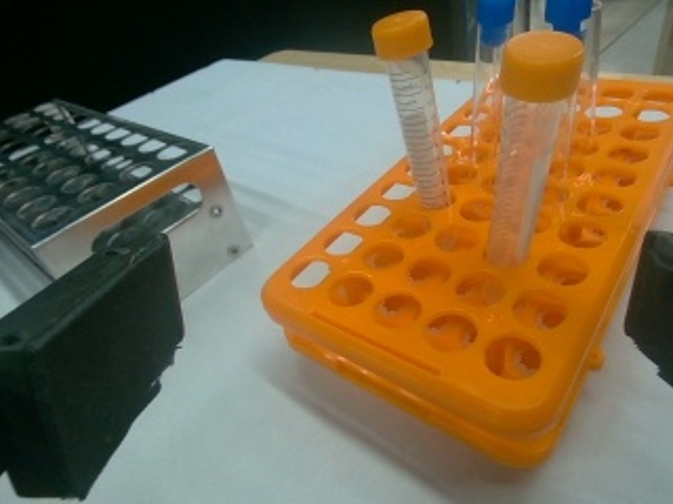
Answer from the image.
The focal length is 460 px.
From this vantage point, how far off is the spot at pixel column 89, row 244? 232 mm.
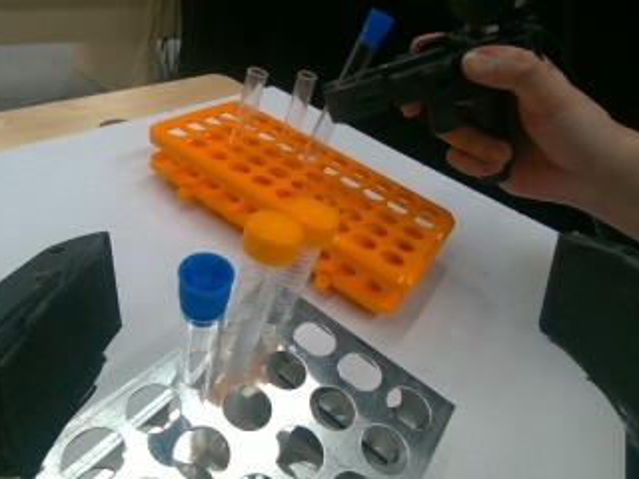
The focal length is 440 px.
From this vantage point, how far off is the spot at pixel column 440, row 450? 253 mm.
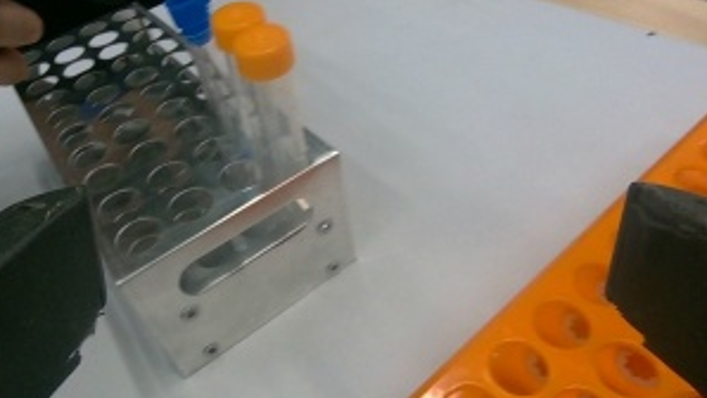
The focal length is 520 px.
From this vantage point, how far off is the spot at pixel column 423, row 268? 260 mm.
